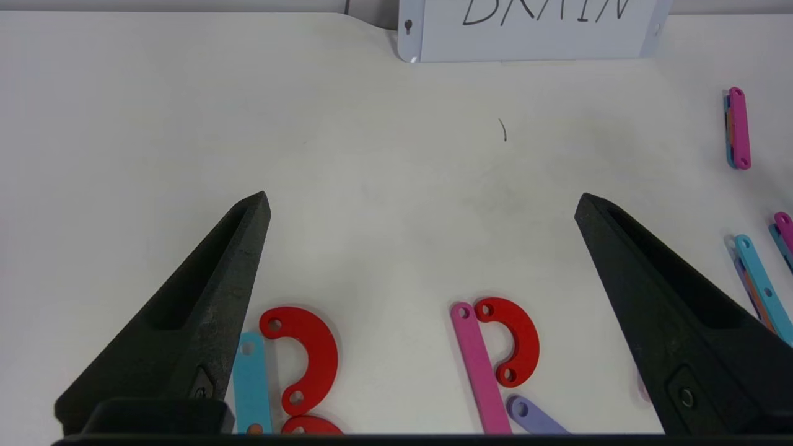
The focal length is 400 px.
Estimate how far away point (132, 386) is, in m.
0.06
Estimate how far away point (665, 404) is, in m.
0.08
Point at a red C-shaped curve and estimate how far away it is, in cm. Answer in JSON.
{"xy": [287, 321], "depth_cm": 27.5}
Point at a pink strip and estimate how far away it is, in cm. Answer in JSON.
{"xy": [741, 153], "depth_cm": 45.7}
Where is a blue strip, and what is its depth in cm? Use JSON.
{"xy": [249, 372], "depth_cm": 25.3}
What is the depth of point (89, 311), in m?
0.26
